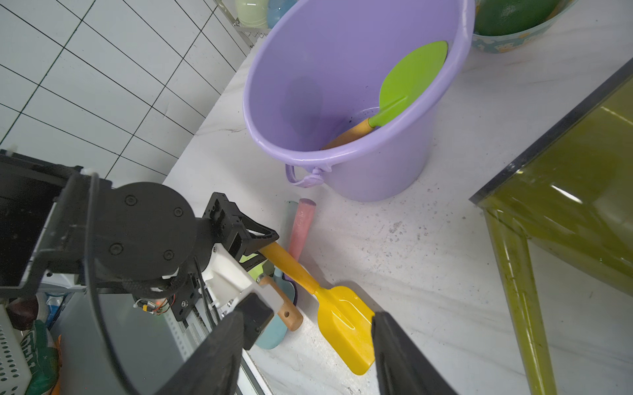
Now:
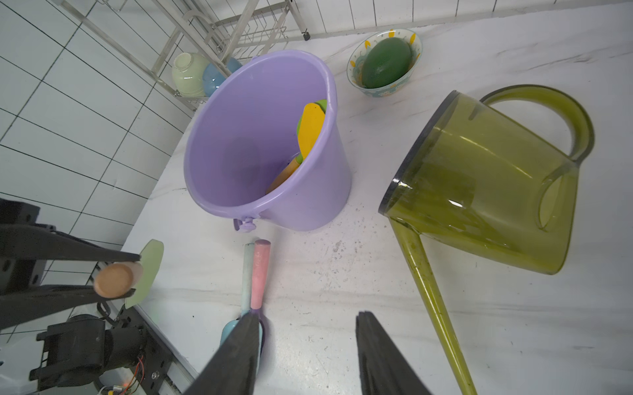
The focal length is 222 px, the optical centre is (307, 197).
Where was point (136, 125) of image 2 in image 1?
[192, 54]
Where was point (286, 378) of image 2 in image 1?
[313, 347]
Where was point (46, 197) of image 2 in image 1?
[103, 112]
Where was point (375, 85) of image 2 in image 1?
[495, 31]
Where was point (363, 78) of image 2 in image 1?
[477, 19]
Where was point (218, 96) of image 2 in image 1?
[293, 16]
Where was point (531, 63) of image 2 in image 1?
out of view
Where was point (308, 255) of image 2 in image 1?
[357, 229]
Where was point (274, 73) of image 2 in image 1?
out of view
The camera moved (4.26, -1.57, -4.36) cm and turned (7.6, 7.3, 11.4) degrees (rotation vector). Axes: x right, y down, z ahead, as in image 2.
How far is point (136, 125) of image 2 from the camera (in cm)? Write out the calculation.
Match in image 1: (192, 54)
Lens distortion: small, but non-square pixels can throw off triangulation
Depth by eye ≈ 60.7 cm
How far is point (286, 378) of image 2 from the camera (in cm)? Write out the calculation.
Match in image 1: (313, 347)
Lens distortion: small, but non-square pixels can throw off triangulation
Depth by eye ≈ 31.7 cm
